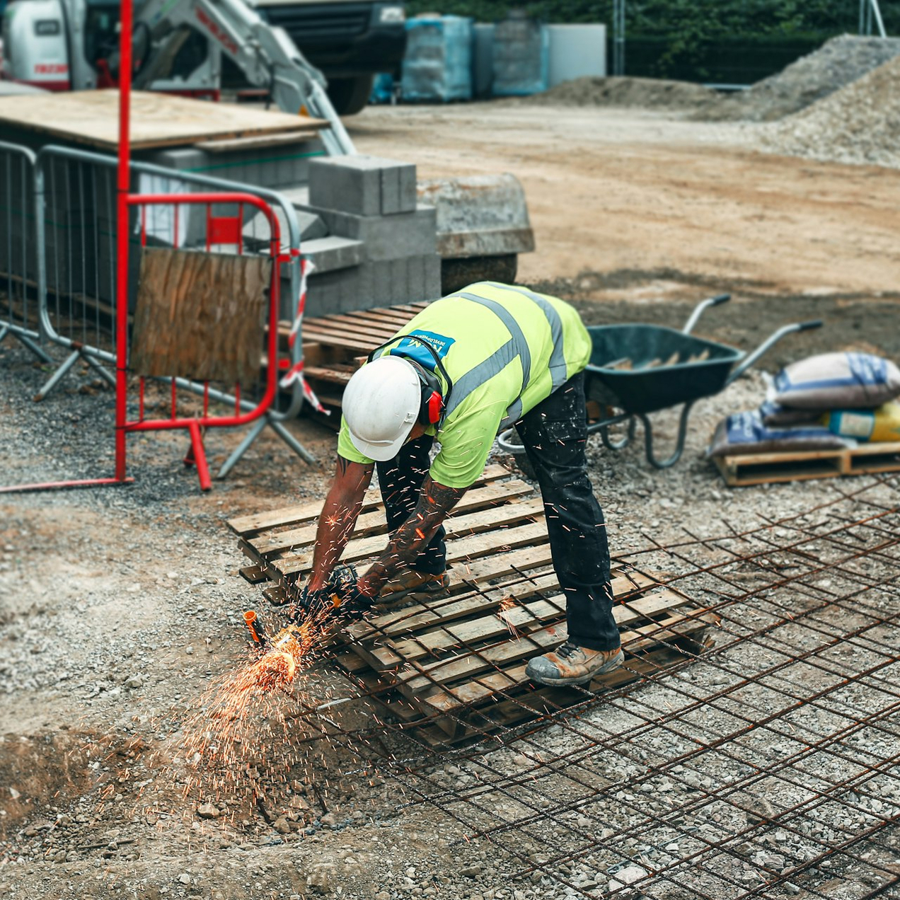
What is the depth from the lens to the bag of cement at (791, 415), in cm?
702.7
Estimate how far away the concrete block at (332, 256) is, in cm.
761.7
